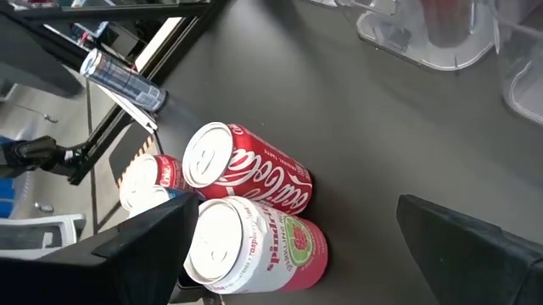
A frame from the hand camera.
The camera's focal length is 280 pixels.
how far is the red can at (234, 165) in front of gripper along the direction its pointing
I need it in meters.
0.089 meters or so.
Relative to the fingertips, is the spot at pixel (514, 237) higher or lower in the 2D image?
The spot at pixel (514, 237) is lower in the 2D image.
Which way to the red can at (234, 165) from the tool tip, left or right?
Left, I think.
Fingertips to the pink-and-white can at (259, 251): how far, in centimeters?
That's about 7.9 centimeters.
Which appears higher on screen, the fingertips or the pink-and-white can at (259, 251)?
The fingertips are higher in the photo.
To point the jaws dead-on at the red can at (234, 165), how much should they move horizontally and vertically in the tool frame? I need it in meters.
It's 0.039 meters left and 0.023 meters down in the gripper's frame.
